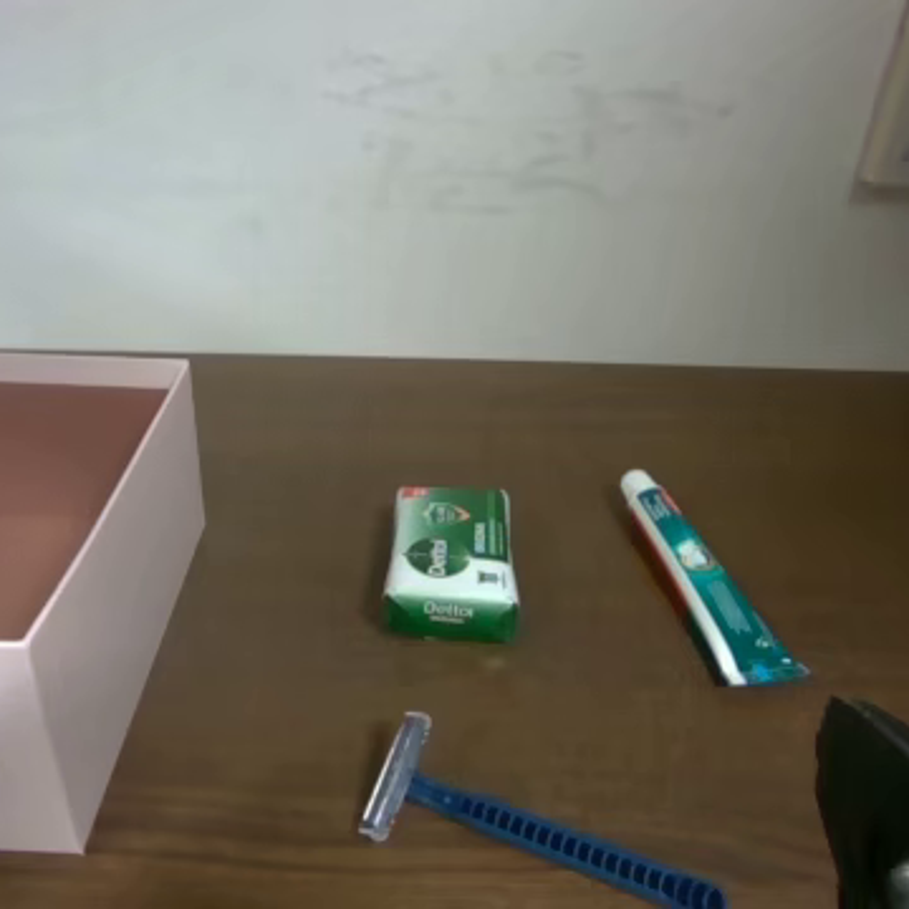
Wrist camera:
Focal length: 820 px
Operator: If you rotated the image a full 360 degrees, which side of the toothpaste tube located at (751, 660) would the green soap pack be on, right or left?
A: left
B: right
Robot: A
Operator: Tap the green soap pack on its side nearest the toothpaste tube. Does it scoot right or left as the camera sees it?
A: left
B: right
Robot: A
